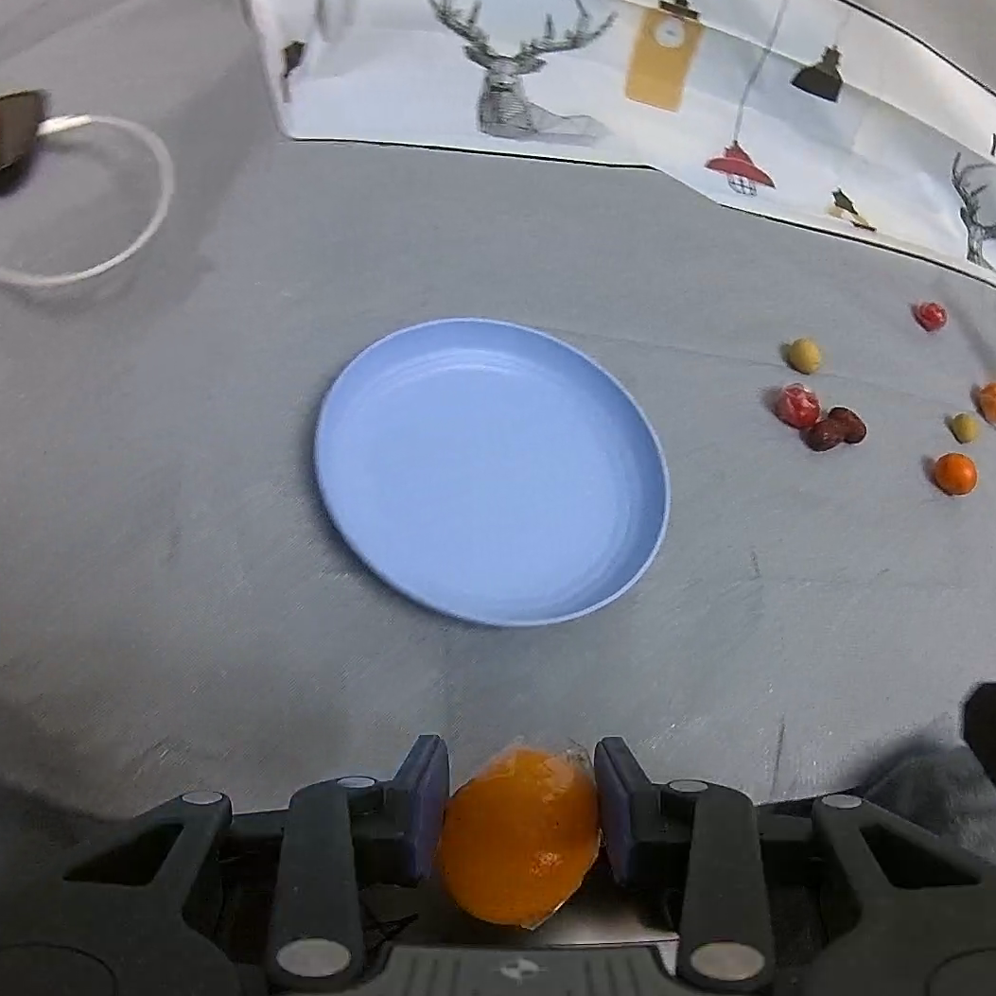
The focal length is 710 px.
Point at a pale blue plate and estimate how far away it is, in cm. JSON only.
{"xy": [491, 473], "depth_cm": 39.4}
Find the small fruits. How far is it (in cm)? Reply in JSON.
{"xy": [809, 413], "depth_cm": 47.6}
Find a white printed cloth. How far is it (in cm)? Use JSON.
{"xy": [640, 76], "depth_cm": 56.6}
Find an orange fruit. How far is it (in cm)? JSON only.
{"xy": [519, 837], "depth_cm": 13.0}
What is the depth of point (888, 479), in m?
0.494
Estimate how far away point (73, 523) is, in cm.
24.1
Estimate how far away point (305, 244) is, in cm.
42.5
